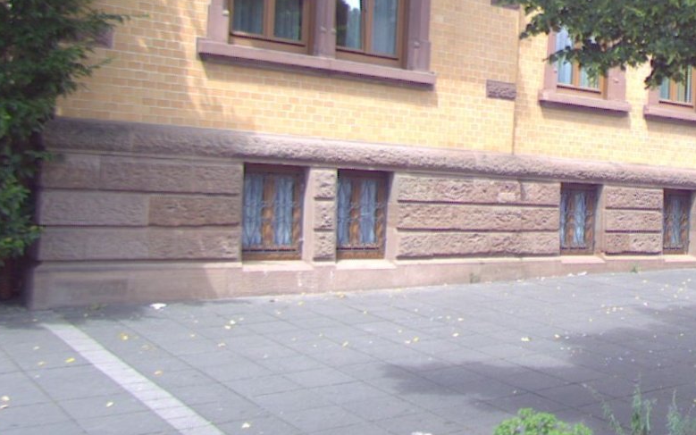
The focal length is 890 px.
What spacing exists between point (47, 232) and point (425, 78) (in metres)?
4.08

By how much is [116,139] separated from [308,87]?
199 cm

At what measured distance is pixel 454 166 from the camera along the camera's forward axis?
1019cm

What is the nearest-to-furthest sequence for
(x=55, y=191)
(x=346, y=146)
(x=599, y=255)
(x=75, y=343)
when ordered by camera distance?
(x=75, y=343)
(x=55, y=191)
(x=346, y=146)
(x=599, y=255)

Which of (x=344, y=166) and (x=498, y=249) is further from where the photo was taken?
(x=498, y=249)

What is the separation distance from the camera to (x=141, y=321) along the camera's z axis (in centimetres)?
771

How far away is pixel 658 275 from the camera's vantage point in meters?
11.0

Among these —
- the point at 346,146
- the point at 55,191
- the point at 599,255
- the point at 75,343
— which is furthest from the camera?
the point at 599,255

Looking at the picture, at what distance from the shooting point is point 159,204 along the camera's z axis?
28.6 feet

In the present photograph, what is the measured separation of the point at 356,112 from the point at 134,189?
241 centimetres

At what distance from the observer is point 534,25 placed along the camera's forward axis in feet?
14.1

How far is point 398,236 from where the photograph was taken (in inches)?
390

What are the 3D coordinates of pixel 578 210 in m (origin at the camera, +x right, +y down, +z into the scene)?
(3.09, -0.09, 11.62)

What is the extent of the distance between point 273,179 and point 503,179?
2.81m

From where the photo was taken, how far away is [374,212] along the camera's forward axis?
10.1m

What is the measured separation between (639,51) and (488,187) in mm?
6446

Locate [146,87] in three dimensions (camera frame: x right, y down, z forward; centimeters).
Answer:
(-180, -117, 875)

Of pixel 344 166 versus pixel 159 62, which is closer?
pixel 159 62

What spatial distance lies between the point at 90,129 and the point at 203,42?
128cm

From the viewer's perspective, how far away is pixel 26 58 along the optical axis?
24.7ft

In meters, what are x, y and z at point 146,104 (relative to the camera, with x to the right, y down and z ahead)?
(-1.80, -1.01, 8.76)

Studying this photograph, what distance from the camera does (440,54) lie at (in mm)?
10102

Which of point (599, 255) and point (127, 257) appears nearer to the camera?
point (127, 257)
